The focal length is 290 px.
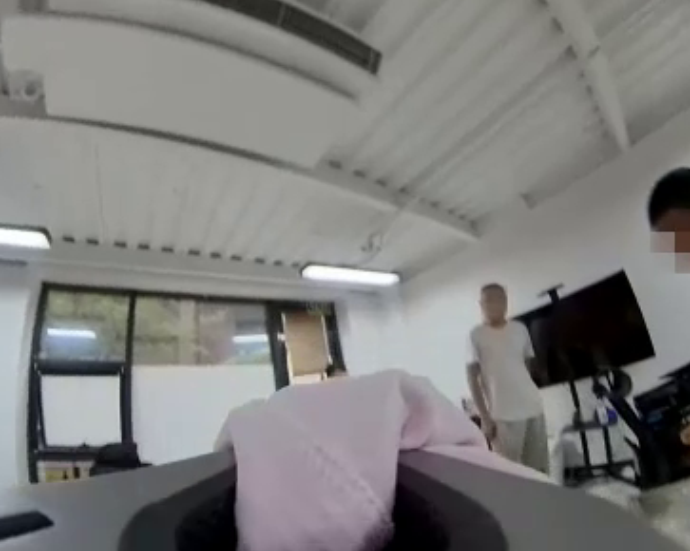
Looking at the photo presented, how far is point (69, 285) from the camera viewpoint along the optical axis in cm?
229.7

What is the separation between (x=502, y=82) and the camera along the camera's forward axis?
1.665m

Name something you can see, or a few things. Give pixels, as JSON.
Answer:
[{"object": "cloth", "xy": [305, 531]}]

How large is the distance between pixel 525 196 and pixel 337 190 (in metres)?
2.261

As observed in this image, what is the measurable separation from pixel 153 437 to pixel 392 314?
346.9cm

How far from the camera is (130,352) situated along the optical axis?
7.952 feet

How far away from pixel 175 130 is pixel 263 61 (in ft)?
1.858

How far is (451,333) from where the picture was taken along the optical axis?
361.1 cm

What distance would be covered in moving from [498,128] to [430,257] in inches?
82.54

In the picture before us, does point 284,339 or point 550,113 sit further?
point 284,339

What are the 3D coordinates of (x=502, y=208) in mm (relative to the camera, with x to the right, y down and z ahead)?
(1878, -811, 3177)

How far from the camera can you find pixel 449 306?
12.060 feet

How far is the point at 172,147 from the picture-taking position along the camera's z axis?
1433mm

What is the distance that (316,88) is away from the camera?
123.4 centimetres

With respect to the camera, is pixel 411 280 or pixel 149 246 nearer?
pixel 149 246

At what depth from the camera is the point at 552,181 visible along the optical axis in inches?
107.30

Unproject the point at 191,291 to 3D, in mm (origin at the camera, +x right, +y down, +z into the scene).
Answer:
(-1767, 175, 3018)

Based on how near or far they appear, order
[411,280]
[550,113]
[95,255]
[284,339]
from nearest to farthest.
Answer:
[550,113], [95,255], [284,339], [411,280]
